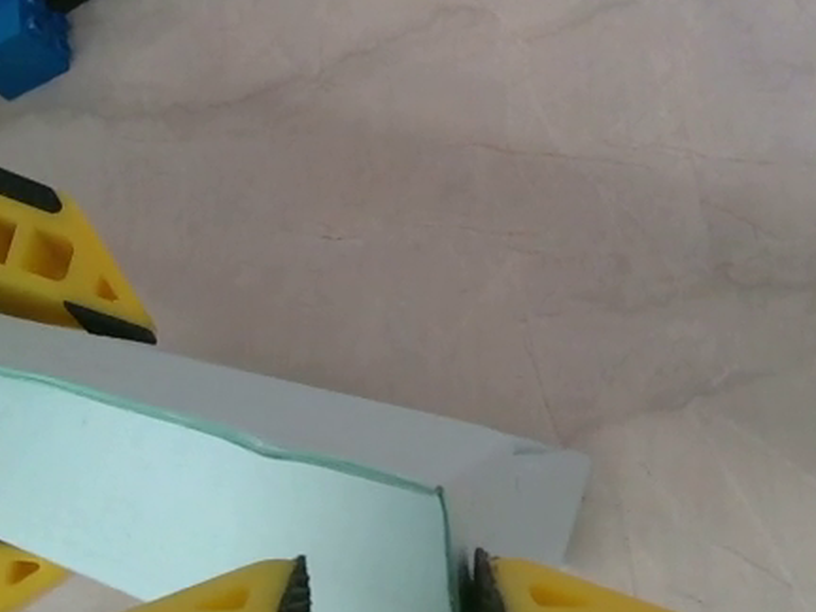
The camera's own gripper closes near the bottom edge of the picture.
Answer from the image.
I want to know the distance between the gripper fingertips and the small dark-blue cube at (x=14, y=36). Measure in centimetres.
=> 33.5
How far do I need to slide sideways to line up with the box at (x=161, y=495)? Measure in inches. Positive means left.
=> 1.6
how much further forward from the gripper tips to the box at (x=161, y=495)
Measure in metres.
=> 0.036
